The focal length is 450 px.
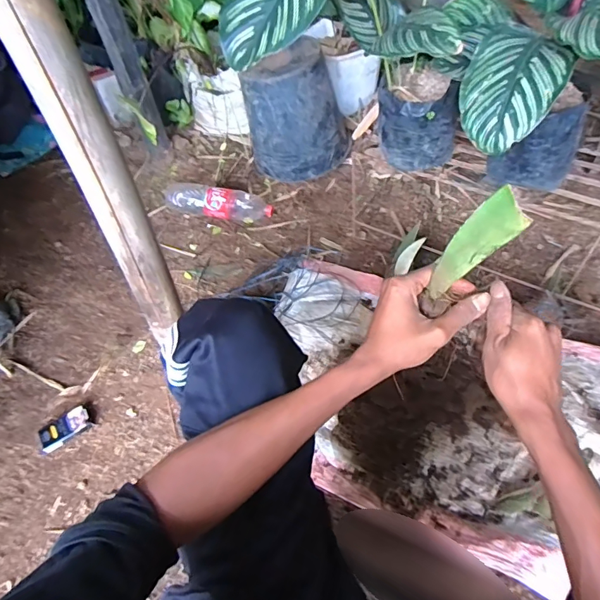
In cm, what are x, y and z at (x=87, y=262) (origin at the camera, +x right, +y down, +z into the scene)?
(-60.5, -10.7, 126.9)

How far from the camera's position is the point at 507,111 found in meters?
0.63

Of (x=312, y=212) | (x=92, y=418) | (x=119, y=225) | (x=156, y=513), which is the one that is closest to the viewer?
(x=156, y=513)

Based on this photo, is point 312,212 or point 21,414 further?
point 312,212

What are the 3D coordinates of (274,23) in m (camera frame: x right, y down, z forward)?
(-0.036, -0.388, 0.628)

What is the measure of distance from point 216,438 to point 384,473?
0.49 metres

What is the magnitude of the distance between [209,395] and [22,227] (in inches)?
49.25

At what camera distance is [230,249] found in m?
1.25

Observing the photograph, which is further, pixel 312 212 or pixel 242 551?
pixel 312 212

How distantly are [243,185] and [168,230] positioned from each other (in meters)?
0.31

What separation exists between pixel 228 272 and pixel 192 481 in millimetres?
855

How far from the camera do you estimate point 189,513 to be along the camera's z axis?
380 millimetres

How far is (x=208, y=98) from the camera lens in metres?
1.49

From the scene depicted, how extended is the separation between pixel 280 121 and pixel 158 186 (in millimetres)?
514

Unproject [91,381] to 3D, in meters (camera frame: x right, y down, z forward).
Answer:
(-0.472, 0.184, 1.012)

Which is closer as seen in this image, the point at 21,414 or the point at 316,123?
the point at 21,414

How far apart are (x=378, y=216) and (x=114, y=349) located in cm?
77.7

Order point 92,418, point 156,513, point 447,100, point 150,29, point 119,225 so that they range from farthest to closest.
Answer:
point 150,29
point 92,418
point 447,100
point 119,225
point 156,513

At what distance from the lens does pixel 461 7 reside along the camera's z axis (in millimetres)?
769

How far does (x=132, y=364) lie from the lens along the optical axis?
1.04 meters

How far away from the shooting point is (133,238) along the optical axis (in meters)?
0.62

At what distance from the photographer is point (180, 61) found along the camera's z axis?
140.0cm

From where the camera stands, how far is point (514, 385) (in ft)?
1.30
